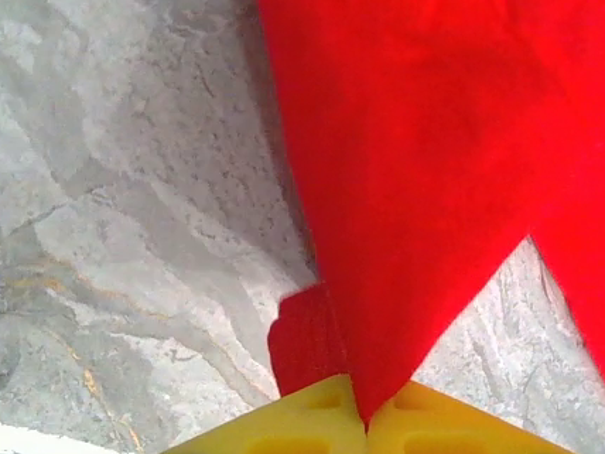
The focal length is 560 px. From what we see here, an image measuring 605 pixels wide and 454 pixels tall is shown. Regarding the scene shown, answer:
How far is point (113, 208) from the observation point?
0.167m

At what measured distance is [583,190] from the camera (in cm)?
29.3

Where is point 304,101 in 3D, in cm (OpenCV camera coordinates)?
(0.1, -4.1, 17.9)

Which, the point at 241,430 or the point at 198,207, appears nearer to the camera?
the point at 241,430

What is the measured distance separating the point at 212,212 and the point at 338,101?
0.180 feet

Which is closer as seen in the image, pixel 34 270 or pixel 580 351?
pixel 34 270

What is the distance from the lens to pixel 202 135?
0.580 feet

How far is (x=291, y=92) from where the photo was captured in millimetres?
180

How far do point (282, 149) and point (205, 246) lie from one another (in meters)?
0.042

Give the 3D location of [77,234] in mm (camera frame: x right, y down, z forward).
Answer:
(-63, 2, 163)

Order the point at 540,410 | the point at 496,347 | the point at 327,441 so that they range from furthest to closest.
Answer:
the point at 540,410 > the point at 496,347 > the point at 327,441

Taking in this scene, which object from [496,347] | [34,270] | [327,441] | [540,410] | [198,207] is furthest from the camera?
[540,410]

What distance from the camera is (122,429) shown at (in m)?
0.181

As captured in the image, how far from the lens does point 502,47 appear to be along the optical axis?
23.0 centimetres

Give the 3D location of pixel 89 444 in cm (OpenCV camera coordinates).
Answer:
(-6.3, 6.5, 17.6)

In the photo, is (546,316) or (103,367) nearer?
(103,367)

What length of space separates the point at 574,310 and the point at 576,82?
129 millimetres

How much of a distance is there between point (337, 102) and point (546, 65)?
135mm

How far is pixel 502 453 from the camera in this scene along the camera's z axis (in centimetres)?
6.4

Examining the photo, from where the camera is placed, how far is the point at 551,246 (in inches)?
11.23

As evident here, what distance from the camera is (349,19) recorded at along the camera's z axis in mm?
190

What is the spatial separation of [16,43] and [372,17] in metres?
0.113

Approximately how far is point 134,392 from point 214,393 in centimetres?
2.7
